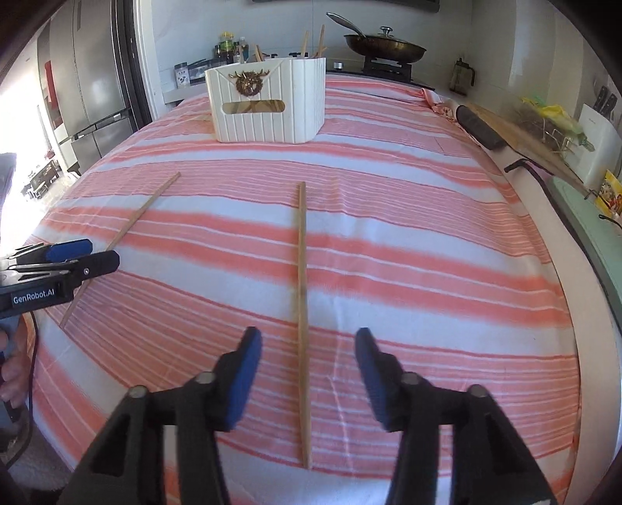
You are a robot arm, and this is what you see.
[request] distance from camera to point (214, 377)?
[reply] 74 mm or so.
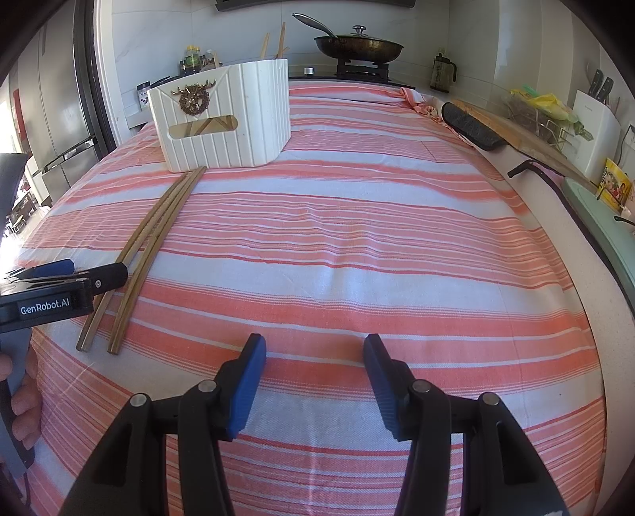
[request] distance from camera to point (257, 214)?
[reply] 194 mm or so.
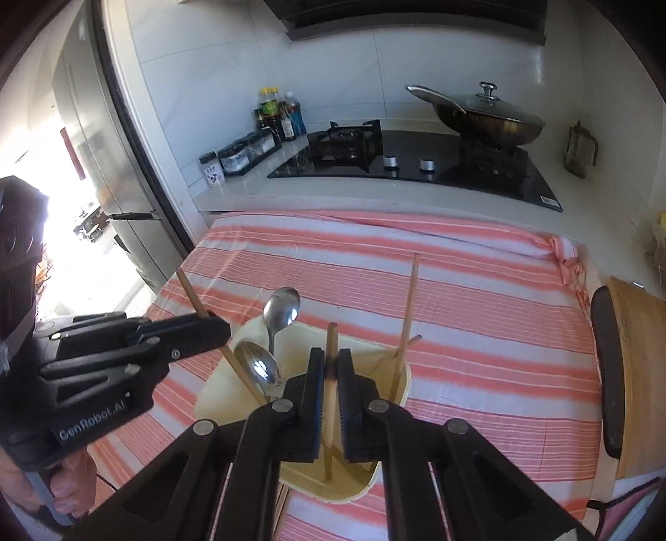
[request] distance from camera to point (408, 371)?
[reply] 179 mm or so.
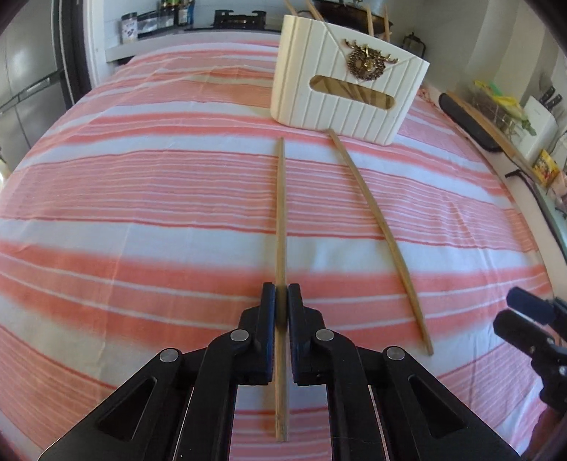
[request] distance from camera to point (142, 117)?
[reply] 208 mm or so.
